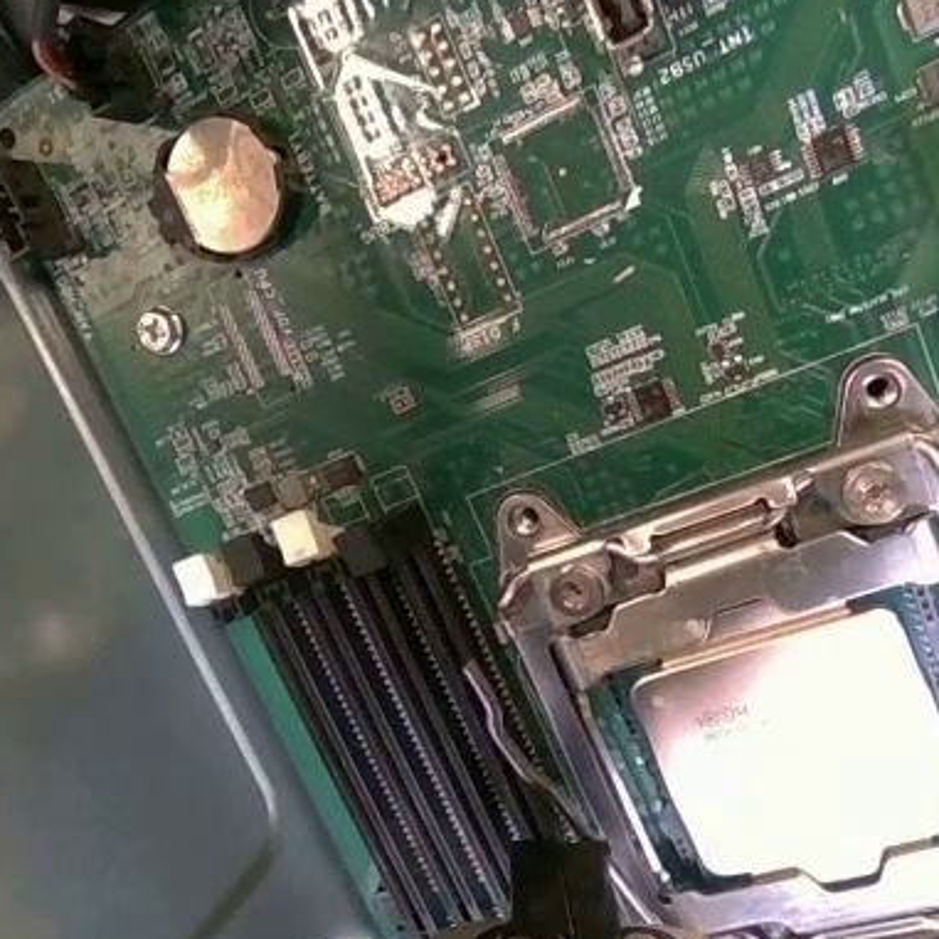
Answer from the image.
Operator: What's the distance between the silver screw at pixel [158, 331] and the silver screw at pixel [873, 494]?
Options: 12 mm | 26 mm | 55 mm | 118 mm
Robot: 118 mm
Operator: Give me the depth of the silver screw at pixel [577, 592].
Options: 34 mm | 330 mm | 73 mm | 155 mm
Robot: 155 mm
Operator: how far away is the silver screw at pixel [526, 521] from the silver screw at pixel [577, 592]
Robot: 15 mm.
